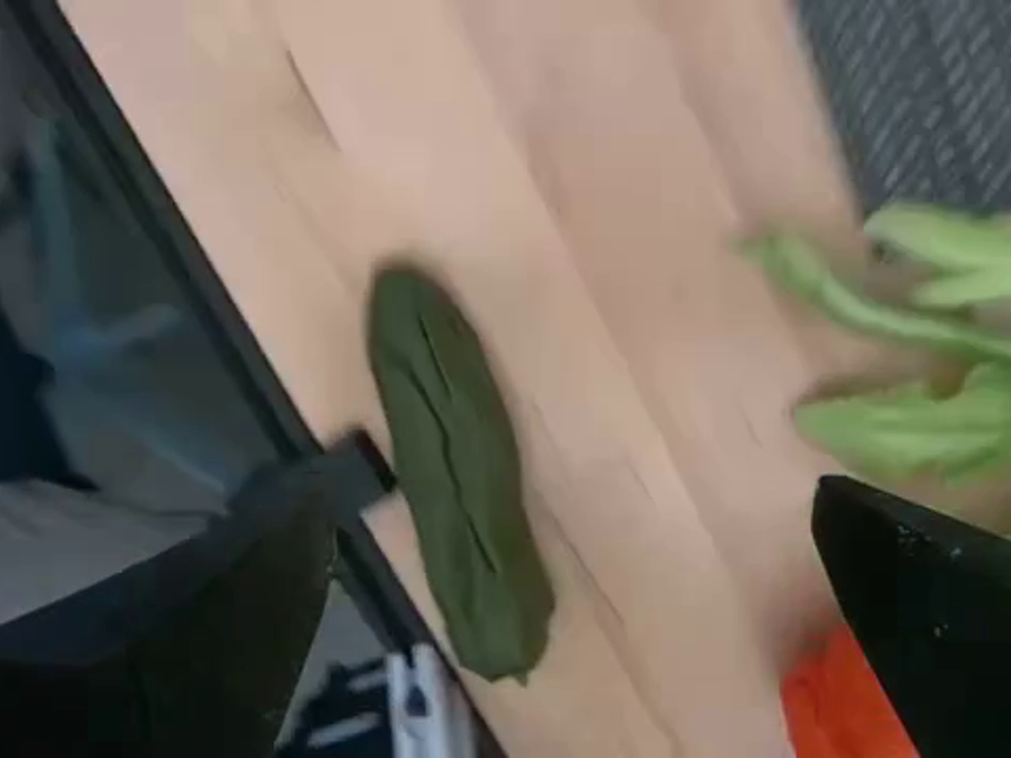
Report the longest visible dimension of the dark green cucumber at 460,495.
13.7 centimeters
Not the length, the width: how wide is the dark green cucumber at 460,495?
3.7 centimeters
